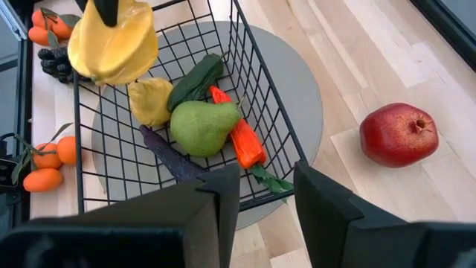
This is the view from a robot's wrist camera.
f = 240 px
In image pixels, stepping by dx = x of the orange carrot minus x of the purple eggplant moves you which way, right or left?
right
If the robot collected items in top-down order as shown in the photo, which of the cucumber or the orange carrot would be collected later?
the orange carrot
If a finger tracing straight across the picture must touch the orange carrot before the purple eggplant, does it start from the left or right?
right
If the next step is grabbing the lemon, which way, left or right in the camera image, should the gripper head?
left
